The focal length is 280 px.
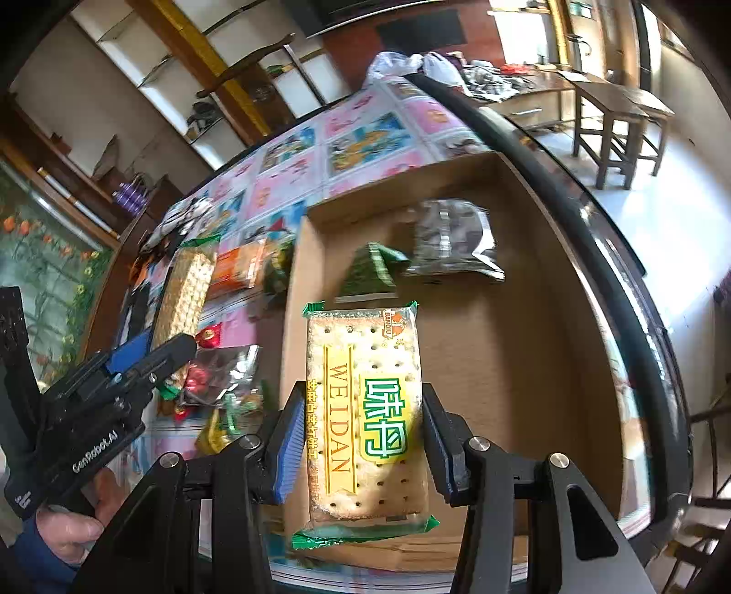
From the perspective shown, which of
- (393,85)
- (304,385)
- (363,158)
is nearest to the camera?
(304,385)

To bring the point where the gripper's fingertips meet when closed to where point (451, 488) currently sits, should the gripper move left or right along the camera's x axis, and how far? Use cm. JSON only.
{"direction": "right", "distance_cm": 2.4}

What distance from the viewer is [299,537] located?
84mm

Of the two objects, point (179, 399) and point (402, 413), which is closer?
point (402, 413)

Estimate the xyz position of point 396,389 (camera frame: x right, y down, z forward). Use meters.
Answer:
(0.014, 0.028, 0.104)

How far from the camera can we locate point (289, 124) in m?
0.556

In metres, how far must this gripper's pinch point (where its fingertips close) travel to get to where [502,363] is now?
0.099

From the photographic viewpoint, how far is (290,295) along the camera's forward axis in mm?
225

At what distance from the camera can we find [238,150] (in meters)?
1.321

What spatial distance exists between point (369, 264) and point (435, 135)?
236 mm

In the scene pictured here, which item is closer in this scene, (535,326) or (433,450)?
(433,450)

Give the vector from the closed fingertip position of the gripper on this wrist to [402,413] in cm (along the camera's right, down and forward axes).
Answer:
(1.4, 0.0, -2.9)

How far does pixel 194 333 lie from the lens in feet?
0.514

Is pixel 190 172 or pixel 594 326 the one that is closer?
pixel 594 326

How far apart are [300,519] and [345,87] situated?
1789mm

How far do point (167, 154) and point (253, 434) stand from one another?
1962 mm

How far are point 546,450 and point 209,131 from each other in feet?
5.747

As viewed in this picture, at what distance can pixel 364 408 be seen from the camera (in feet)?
0.331

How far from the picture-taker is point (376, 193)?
25.3 cm

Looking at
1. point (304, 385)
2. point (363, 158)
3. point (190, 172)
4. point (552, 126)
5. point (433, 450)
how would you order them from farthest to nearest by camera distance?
point (190, 172), point (552, 126), point (363, 158), point (304, 385), point (433, 450)

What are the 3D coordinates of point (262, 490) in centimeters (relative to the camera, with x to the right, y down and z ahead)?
(-2.6, 4.7, 6.2)

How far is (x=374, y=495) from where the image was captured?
0.087 m

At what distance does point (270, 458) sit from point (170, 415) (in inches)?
12.55

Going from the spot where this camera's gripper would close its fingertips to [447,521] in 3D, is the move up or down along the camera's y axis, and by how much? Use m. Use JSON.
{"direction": "down", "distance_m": 0.095}

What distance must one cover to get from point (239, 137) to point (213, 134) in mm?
451

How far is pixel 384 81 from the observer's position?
43.5 cm

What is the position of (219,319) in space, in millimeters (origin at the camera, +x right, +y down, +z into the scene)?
(-173, 5, 314)
